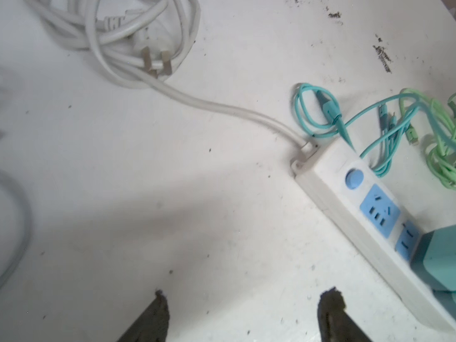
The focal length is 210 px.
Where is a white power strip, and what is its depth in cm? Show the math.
Position in the image: (335, 177)
Endpoints: (367, 259), (413, 218)
Size in pixels = √((413 - 367)² + (259 - 218)²) = 62 px
True size ≈ 5.5 cm
Depth = focal length · true size / size in pixels = 210 · 5.5 / 62 = 18.6 cm
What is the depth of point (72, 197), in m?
0.14
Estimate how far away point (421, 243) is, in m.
0.18
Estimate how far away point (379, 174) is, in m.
0.23
